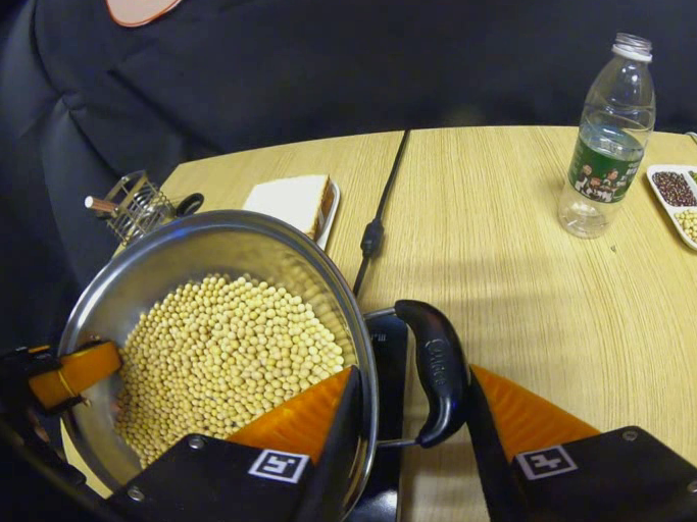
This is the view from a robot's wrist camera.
Question: Of the two, the spot at pixel (x=452, y=165) and the bottle near (x=605, y=139), which one is farther back?
Answer: Measured from the camera, the farther of the spot at pixel (x=452, y=165) and the bottle near (x=605, y=139) is the spot at pixel (x=452, y=165).

Question: Not the pixel distance, the real one: how far is the spot at pixel (x=561, y=355) from the pot near (x=200, y=229)?
Answer: The Euclidean distance from the spot at pixel (x=561, y=355) to the pot near (x=200, y=229) measures 31.1 centimetres.

Question: From where this photo was taken, how far away is the pot near (x=200, y=229)?
Answer: The pot near (x=200, y=229) appears at a camera distance of 22.6 centimetres.

Question: Please tell me the depth of the spot at pixel (x=598, y=249) as seen from the camera.
Answer: The camera sees the spot at pixel (x=598, y=249) at a depth of 25.9 centimetres.

Question: Estimate the distance between the camera and the spot at pixel (x=561, y=355).
Answer: Seen from the camera, the spot at pixel (x=561, y=355) lies at a depth of 21.9 centimetres.

Question: how about the spot at pixel (x=315, y=77), is it farther than 57 centimetres from the camera
Return a boolean.
Answer: false

Question: What's the straight distance from the spot at pixel (x=315, y=77) over to the bottle near (x=605, y=139)?
Answer: A straight line from the spot at pixel (x=315, y=77) to the bottle near (x=605, y=139) would be 41.8 centimetres long.

